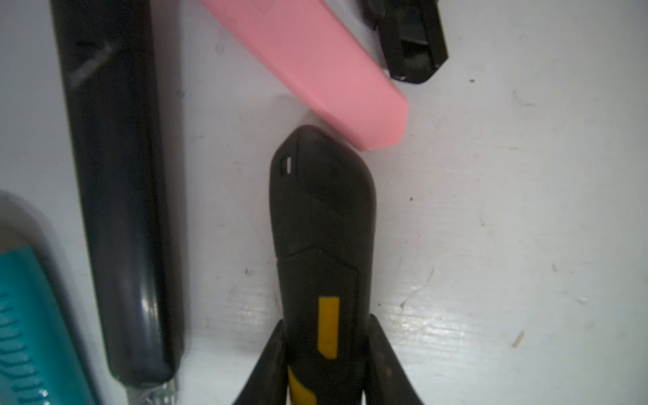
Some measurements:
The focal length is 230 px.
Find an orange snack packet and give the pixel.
No orange snack packet in view, so I can't say.
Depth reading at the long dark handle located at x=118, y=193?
74 mm
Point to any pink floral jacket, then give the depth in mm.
I can't find the pink floral jacket in this picture.
